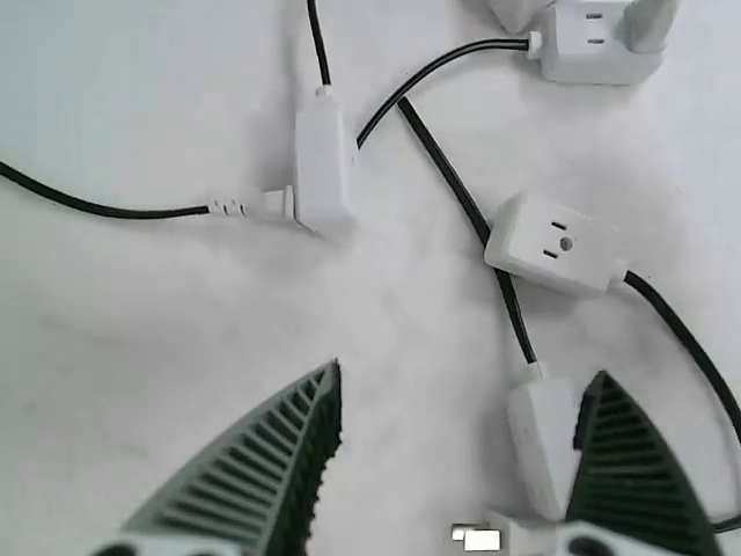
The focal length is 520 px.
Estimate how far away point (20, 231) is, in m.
0.23
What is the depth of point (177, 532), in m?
0.08
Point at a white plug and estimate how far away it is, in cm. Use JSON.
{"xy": [595, 43], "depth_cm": 22.3}
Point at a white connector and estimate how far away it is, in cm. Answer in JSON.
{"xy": [325, 144], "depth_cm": 19.9}
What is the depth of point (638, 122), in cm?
23.8
